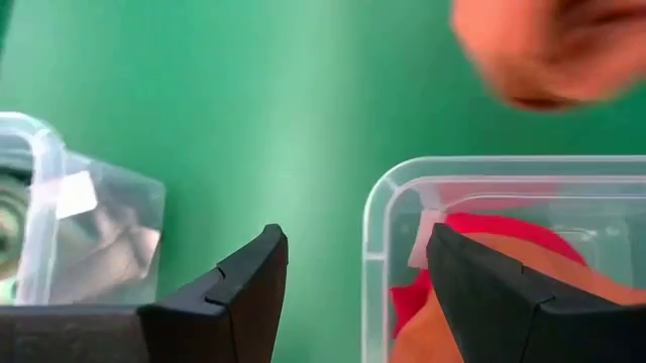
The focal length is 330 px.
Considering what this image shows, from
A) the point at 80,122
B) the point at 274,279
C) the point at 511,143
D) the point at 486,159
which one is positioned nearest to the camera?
the point at 274,279

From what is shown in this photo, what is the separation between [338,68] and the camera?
34.1 centimetres

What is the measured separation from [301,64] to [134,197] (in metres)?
0.21

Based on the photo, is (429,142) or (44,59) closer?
(429,142)

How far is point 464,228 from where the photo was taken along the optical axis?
262 millimetres

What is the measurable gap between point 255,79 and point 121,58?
163mm

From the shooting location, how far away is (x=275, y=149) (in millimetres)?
338

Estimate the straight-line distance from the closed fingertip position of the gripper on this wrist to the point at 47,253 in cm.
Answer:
19.3

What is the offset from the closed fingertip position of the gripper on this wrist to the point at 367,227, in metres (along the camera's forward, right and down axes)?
(0.063, 0.012, 0.003)

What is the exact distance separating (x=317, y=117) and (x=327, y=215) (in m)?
0.10

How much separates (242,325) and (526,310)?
5.4cm

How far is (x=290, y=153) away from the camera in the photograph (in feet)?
1.10

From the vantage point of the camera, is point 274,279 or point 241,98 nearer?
point 274,279

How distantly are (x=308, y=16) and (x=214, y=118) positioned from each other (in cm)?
14.9

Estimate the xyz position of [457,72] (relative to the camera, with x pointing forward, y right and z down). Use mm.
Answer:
(327, 132, -114)

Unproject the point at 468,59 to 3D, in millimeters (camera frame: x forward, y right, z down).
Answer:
(327, 144, -126)

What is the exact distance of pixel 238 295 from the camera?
0.206ft

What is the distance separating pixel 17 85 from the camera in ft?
1.25

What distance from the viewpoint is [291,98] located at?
1.124 feet

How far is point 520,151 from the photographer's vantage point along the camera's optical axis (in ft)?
1.02

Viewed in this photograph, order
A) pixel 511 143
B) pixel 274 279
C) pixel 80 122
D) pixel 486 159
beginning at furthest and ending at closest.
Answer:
1. pixel 80 122
2. pixel 511 143
3. pixel 486 159
4. pixel 274 279

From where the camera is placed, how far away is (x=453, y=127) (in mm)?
322

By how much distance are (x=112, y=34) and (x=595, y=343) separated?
0.48 m

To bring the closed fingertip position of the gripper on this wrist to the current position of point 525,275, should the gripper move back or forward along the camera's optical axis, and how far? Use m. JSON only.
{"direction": "back", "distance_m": 0.041}

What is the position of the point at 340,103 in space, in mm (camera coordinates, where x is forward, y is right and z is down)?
(336, 15, -84)

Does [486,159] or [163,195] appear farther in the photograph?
[163,195]

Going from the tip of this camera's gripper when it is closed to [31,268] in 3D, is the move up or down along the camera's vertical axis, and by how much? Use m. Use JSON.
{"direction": "down", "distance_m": 0.029}
